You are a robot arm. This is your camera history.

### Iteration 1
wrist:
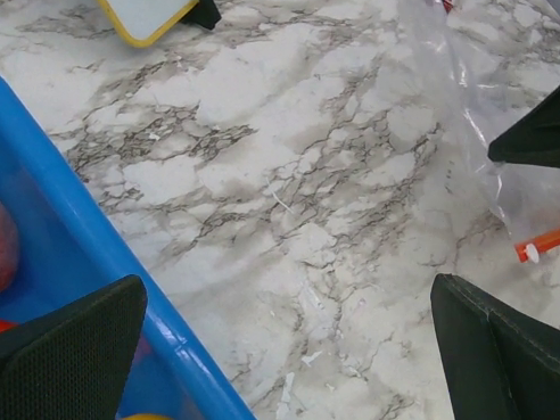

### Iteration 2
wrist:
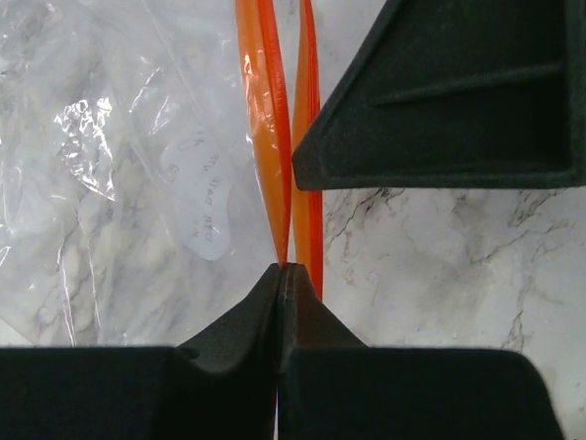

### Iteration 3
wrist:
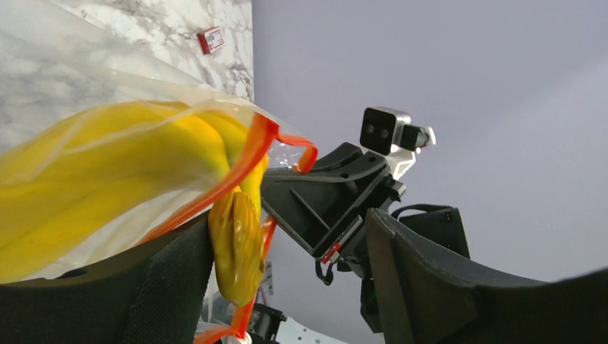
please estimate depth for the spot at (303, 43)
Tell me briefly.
Roughly 80.6 cm.
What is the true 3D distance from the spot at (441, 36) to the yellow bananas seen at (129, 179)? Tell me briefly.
I'd say 76.1 cm.
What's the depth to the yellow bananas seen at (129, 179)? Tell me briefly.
It's roughly 14.8 cm from the lens.
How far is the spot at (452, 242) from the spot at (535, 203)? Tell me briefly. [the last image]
My estimate is 50.9 cm.
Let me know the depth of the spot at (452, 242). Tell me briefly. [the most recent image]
Approximately 28.7 cm.
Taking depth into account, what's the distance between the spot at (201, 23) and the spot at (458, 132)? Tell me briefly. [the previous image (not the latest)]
23.6 cm
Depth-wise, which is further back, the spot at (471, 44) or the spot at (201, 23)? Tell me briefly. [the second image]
The spot at (201, 23) is further away.
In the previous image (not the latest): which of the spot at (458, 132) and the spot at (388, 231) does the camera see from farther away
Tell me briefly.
The spot at (388, 231) is deeper.
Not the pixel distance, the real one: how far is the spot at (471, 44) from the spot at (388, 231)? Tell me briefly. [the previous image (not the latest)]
That's roughly 17.2 cm.
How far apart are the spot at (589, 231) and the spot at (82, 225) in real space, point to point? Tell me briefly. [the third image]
They're about 83.8 cm apart.
